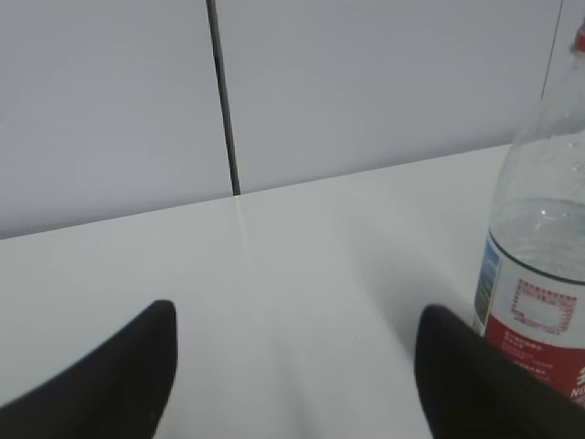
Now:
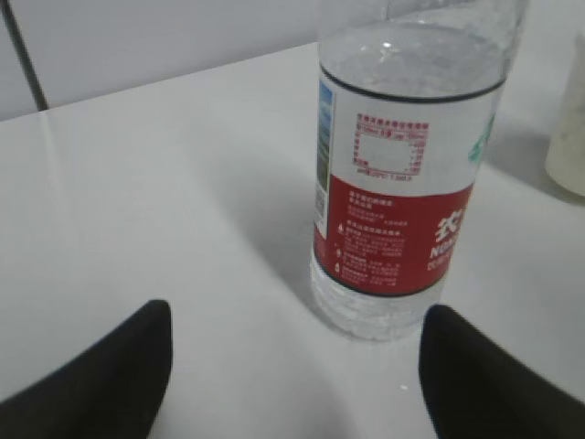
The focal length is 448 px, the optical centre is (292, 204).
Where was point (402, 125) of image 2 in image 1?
[555, 295]
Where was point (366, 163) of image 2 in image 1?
[522, 314]
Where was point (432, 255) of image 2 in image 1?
[573, 395]
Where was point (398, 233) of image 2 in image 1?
[543, 372]
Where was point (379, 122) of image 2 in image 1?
[537, 288]
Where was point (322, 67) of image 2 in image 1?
[490, 234]
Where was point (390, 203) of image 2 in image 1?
[539, 348]
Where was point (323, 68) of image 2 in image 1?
[491, 235]
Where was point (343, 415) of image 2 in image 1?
out of view
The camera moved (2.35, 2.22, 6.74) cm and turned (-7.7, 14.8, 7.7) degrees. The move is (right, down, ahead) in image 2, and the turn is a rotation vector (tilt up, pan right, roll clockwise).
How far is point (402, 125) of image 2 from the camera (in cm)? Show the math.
Match in image 1: (555, 295)
Lens distortion: small
Without the rotation = (555, 295) rotated by (7.7, -14.8, -7.7) degrees = (420, 203)
Shift in y = 203 - 125 = 78 px
Pixels from centre = 203 - 204 = -1 px
Depth = (focal length * move down - pixels from centre * move ahead) / shift = (448 * 2.22 - (-1) * 6.74) / 78 = (994.56 - (-6.74)) / 78 = 1001.3 / 78 = 12.8 cm
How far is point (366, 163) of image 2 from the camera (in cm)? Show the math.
Match in image 1: (522, 314)
Lens distortion: small
Without the rotation = (522, 314) rotated by (7.7, -14.8, -7.7) degrees = (395, 224)
Shift in y = 224 - 163 = 61 px
Pixels from centre = 224 - 204 = 20 px
Depth = (focal length * move down - pixels from centre * move ahead) / shift = (448 * 2.22 - 20 * 6.74) / 61 = (994.56 - 134.8) / 61 = 859.76 / 61 = 14.1 cm
